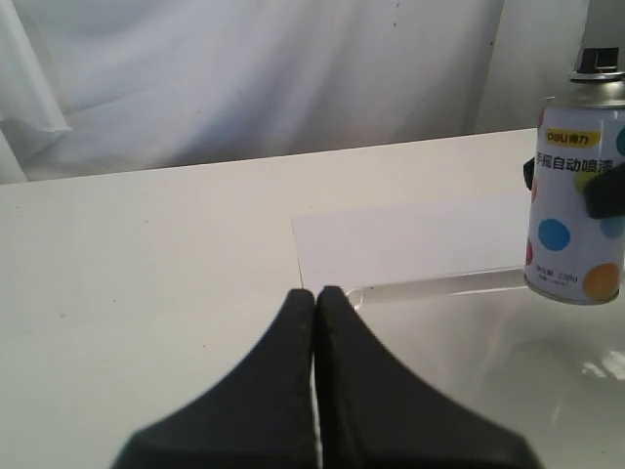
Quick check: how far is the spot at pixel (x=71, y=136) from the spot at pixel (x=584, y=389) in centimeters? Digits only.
83.1
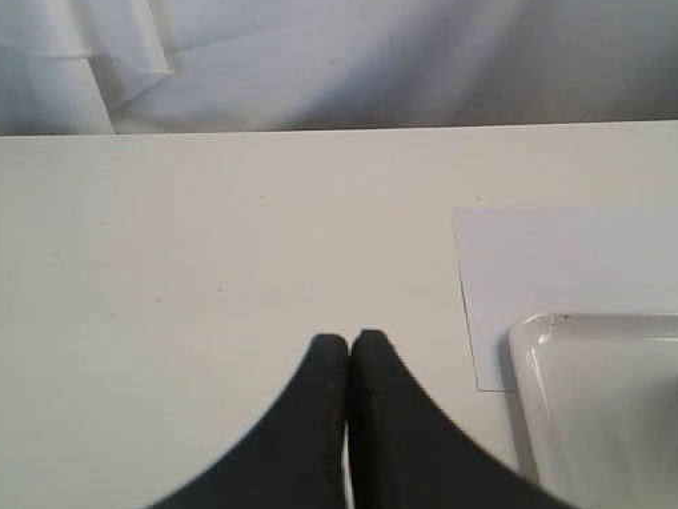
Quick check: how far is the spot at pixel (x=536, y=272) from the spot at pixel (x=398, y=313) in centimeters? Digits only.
10.8
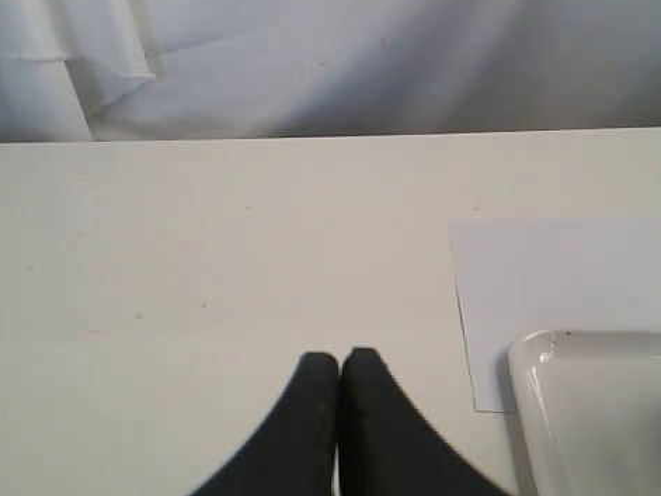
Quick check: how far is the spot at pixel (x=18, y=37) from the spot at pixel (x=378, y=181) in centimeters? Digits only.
47.3
